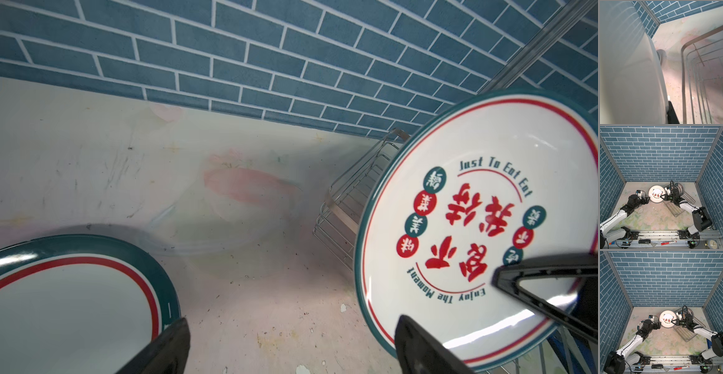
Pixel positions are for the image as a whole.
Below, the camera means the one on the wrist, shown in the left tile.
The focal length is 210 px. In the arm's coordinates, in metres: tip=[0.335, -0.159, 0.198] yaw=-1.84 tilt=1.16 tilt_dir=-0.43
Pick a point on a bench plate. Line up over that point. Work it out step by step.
Bench plate: pixel (65, 307)
Going straight down, the gripper lands at: (230, 359)
Offset right in the image ~ -0.163 m
Offset up in the image ~ 0.036 m
Image right, in the arm's axes = (cos(yaw), sin(yaw)) = (cos(-1.84), sin(-1.84)) = (-0.266, -0.964)
Image up, in the arm's axes = (-sin(yaw), cos(yaw)) = (0.964, -0.266)
Move = offset right * image right + offset up * image up = -0.163 * (-0.266, -0.964) + 0.036 * (0.964, -0.266) = (0.078, 0.148) m
Goal = tip + move = (0.335, -0.159) + (0.078, 0.148) = (0.413, -0.011) m
Length of the move = sqrt(0.078**2 + 0.148**2) = 0.167 m
Lined up to begin with (within 0.02 m)? 0.167 >= 0.02, so no
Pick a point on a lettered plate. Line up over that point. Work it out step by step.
Lettered plate: pixel (468, 227)
Going straight down, the gripper lands at: (230, 359)
Offset right in the image ~ 0.140 m
Offset up in the image ~ 0.065 m
Image right, in the arm's axes = (cos(yaw), sin(yaw)) = (cos(-1.84), sin(-1.84)) = (-0.266, -0.964)
Image up, in the arm's axes = (-sin(yaw), cos(yaw)) = (0.964, -0.266)
Move = offset right * image right + offset up * image up = 0.140 * (-0.266, -0.964) + 0.065 * (0.964, -0.266) = (0.025, -0.152) m
Goal = tip + move = (0.335, -0.159) + (0.025, -0.152) = (0.360, -0.311) m
Length of the move = sqrt(0.025**2 + (-0.152)**2) = 0.154 m
Lined up to begin with (within 0.02 m)? 0.154 >= 0.02, so no
